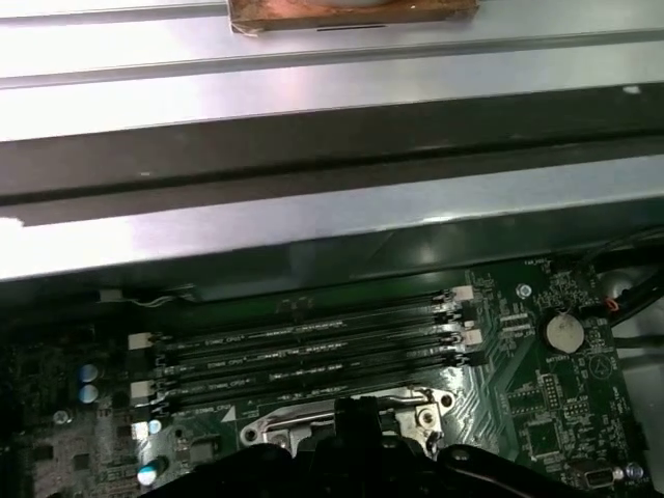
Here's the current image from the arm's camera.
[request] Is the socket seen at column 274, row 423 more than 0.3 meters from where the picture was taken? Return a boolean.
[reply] false
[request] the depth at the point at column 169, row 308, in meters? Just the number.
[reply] 0.196
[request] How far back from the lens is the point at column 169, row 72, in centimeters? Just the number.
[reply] 24.3
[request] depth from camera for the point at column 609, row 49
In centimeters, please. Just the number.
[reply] 27.3
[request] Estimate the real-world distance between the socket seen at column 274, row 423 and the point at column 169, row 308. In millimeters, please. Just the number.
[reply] 73
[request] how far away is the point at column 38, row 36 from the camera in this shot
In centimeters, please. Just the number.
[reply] 23.9
